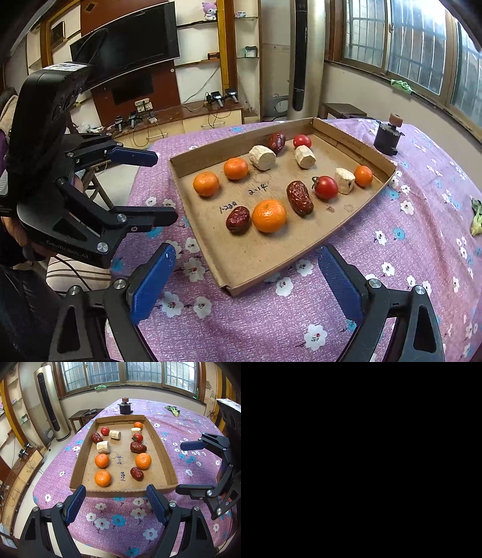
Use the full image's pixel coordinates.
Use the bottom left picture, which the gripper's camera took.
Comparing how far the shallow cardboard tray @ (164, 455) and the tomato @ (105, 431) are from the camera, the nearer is the shallow cardboard tray.
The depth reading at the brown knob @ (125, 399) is 389 millimeters.
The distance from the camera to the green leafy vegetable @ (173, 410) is 451 millimeters.
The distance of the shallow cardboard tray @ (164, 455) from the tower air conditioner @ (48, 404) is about 1910 millimeters.
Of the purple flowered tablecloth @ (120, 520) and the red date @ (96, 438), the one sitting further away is the red date.
